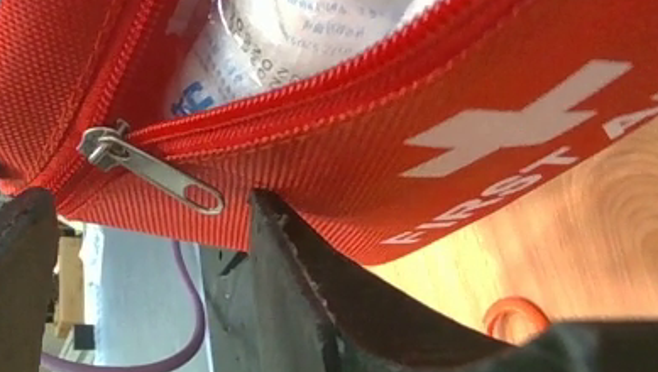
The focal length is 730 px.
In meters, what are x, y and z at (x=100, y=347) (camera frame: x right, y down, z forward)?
(-0.253, 0.180, 0.791)

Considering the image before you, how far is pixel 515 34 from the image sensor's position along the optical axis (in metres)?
0.108

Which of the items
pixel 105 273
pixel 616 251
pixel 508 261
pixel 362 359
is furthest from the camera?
pixel 105 273

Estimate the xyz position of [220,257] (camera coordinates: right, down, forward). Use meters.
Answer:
(-0.067, 0.044, 0.449)

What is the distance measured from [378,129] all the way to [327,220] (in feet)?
0.116

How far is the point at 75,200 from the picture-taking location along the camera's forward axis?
14.3 centimetres

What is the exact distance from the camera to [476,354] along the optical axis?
7.3cm

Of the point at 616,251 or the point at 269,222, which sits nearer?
the point at 269,222

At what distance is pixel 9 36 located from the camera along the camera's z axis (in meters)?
0.119

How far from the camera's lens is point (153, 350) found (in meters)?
0.592

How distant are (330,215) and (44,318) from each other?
5.9 centimetres

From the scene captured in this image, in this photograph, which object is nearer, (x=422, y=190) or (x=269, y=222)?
(x=269, y=222)

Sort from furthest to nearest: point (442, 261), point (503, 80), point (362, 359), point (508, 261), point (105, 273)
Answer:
point (105, 273) → point (442, 261) → point (508, 261) → point (503, 80) → point (362, 359)

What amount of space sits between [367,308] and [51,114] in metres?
0.075

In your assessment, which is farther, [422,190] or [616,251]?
[616,251]

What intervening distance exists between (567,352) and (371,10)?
0.289ft

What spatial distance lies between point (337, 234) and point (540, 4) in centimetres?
7.1

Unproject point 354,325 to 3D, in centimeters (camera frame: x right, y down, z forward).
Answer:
(0.2, 1.5, 8.0)

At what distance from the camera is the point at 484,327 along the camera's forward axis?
0.808 ft

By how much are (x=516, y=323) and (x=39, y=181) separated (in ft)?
0.503

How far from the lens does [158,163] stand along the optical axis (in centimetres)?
13.3

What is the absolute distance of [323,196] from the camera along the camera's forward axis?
0.143 metres

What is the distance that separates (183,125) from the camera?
0.125 metres
